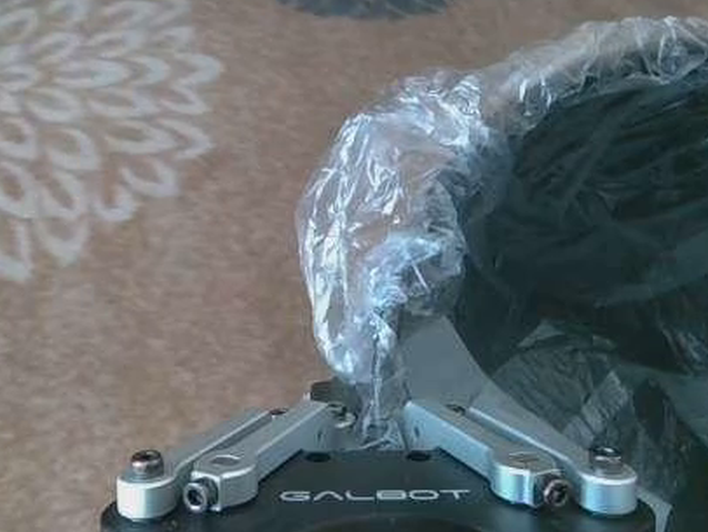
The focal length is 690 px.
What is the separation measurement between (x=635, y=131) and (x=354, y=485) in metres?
0.136

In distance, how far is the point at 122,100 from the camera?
0.620 m

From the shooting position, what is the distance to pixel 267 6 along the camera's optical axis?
0.723 metres

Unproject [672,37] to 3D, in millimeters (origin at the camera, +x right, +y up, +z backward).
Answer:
(86, 62, -187)

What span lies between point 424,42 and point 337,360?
634 mm

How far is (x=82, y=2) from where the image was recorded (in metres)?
0.676

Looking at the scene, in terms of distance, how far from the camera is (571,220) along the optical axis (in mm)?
225

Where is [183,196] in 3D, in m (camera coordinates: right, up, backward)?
(-0.146, 0.060, -0.580)

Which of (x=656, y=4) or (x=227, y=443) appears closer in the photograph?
(x=227, y=443)

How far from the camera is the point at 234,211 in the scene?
0.582 metres

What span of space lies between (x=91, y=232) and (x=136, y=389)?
14.1cm

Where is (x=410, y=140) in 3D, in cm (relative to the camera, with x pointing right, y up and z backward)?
(1.4, 3.2, -17.2)

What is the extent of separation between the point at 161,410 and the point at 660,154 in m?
0.380

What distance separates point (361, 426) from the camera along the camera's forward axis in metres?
0.162

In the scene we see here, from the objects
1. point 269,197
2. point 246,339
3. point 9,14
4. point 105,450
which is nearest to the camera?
point 105,450

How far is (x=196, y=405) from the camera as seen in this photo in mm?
492

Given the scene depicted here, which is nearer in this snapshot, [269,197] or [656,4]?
[269,197]

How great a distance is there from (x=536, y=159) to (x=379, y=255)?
2.57 inches

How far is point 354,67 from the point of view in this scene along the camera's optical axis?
0.699m

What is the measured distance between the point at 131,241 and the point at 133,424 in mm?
151

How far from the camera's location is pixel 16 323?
49.5cm

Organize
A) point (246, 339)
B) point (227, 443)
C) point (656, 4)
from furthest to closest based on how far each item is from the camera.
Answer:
1. point (656, 4)
2. point (246, 339)
3. point (227, 443)

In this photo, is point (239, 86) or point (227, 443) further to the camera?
point (239, 86)
